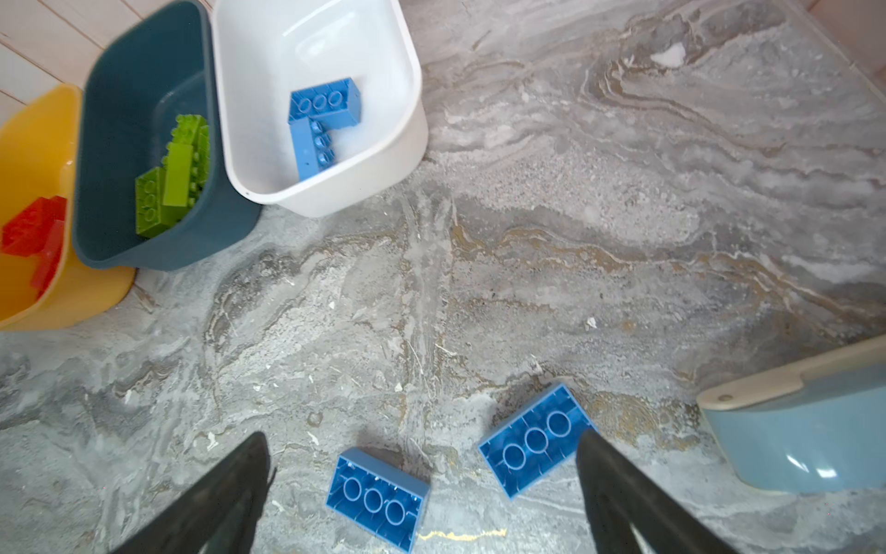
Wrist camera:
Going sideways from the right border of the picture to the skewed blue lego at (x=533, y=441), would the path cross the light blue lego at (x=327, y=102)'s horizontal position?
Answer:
no
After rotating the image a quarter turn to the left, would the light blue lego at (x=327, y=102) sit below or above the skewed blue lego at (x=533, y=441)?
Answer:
below
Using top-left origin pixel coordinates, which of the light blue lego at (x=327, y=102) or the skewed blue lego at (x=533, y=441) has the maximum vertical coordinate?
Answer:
the skewed blue lego
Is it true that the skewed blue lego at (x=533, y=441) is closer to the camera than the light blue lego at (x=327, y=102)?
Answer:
yes
